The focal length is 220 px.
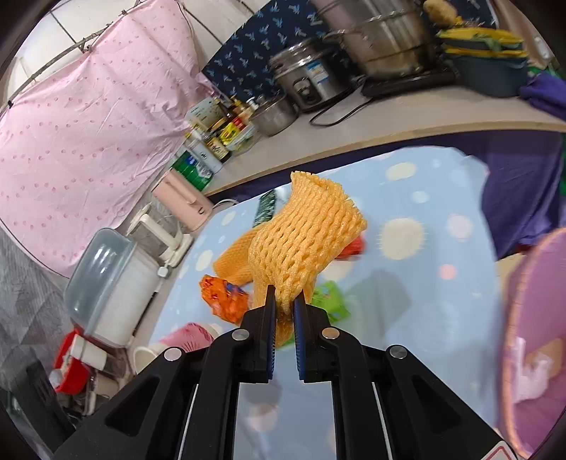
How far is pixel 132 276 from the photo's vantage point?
0.60 metres

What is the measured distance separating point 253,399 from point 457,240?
320 millimetres

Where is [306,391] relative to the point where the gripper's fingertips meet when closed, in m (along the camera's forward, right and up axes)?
(0.070, 0.023, -0.134)

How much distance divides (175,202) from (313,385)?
75.5cm

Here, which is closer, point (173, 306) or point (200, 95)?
point (173, 306)

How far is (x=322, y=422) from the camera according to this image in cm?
16.5

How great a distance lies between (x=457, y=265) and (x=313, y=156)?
1.268 ft

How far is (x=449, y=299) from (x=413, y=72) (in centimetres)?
55.5

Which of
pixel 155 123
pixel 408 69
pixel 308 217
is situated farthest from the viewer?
pixel 155 123

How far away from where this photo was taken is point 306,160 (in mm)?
498

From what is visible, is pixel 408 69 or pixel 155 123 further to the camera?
pixel 155 123

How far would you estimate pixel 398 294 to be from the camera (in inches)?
8.38

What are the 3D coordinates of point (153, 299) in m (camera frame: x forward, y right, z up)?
(0.669, -0.473, -0.224)

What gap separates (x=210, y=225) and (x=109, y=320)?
49.2 centimetres

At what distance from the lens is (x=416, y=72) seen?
36.4cm

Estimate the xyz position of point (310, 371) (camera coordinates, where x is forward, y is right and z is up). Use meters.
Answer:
(0.065, 0.009, -0.046)

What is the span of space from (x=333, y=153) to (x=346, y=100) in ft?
1.09

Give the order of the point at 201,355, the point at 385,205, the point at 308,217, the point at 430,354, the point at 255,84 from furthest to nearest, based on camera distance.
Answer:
the point at 255,84, the point at 385,205, the point at 430,354, the point at 308,217, the point at 201,355

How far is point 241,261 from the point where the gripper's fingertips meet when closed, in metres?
0.24

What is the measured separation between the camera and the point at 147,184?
83.2 cm

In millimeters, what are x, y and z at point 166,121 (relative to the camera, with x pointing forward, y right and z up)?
(875, -594, 589)

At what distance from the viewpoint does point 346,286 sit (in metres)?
0.26

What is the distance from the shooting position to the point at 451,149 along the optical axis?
0.28 m

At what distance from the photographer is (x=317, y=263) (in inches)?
4.10

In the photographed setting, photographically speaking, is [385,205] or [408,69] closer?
[385,205]

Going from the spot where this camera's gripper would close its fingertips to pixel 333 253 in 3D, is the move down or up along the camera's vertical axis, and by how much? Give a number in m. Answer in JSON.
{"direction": "up", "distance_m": 0.029}

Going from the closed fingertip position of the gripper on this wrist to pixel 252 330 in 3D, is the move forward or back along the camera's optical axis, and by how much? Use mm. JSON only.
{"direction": "back", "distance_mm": 47}
